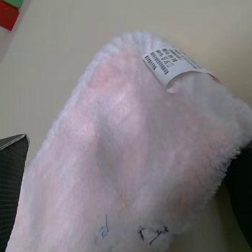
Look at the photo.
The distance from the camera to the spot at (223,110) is 8 centimeters.
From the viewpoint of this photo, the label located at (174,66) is 10 centimeters away.
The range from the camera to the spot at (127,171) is 11 centimeters.
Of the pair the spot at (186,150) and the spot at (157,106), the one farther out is the spot at (157,106).
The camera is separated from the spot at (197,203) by 8 centimeters.
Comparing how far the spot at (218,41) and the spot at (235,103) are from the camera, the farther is the spot at (218,41).
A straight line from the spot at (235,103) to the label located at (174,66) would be 3 centimeters long.
